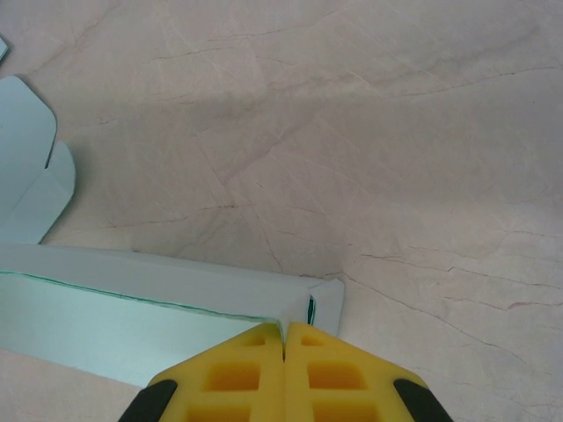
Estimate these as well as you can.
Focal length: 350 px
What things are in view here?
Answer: Gripper fingers, pale folded card pieces, marbled surface
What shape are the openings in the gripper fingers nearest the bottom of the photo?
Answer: Roughly rectangular
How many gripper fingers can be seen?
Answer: Two
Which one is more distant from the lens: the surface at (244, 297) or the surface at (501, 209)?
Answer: the surface at (501, 209)
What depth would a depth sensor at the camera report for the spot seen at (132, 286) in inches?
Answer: 4.8 inches
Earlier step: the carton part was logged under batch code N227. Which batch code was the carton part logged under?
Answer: N227
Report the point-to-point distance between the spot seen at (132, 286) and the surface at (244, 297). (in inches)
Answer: 1.7 inches
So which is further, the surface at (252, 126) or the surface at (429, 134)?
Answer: the surface at (252, 126)
